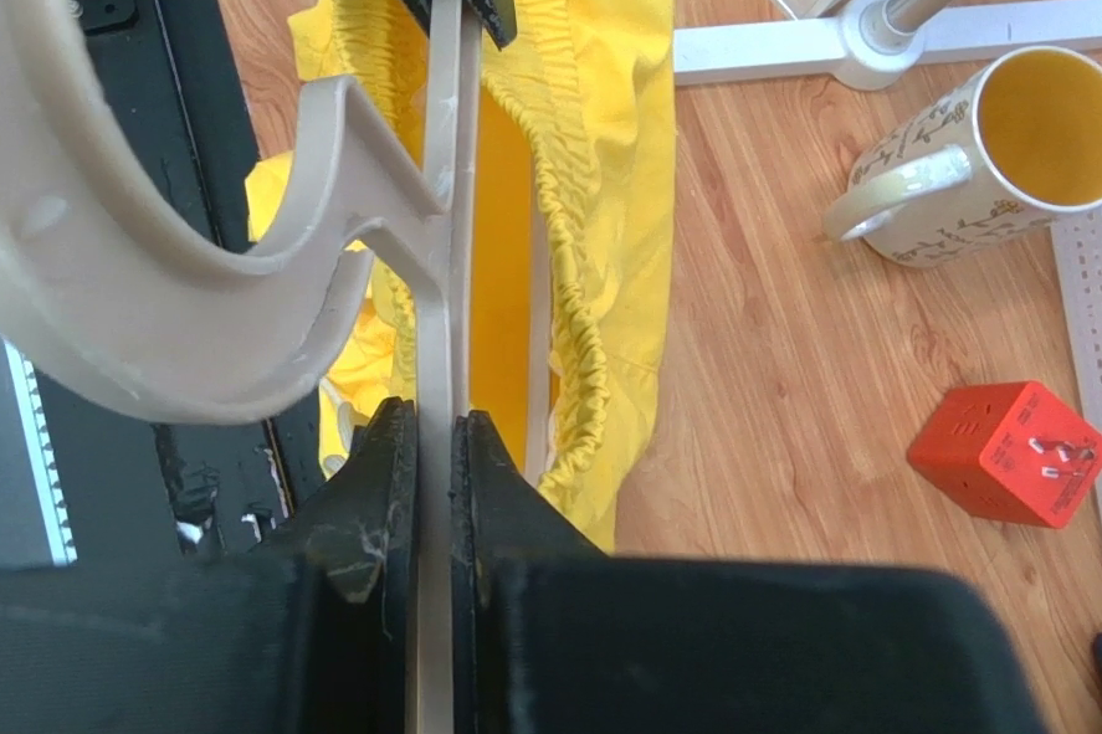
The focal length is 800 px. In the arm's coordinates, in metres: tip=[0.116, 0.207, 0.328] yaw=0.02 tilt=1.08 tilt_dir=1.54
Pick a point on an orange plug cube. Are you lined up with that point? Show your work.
Orange plug cube: at (1010, 453)
Spot straight below the gripper: (396, 471)
Gap right in the picture ≈ 0.325 m
Gap up in the picture ≈ 0.006 m
Picture right, in the arm's axes = (cos(yaw), sin(yaw)) = (cos(0.02), sin(0.02)) = (1.000, 0.020)
Picture up, in the arm's axes = (-sin(yaw), cos(yaw)) = (-0.020, 1.000)
Move = gap right × picture right + gap up × picture up = 0.325 × (1.000, 0.020) + 0.006 × (-0.020, 1.000) = (0.325, 0.013) m
Target = tip + move = (0.116, 0.207) + (0.325, 0.013) = (0.441, 0.220) m
Length of the move = √(0.325² + 0.013²) = 0.325 m
Lined up (within 0.02 m)? 0.325 ≥ 0.02, so no
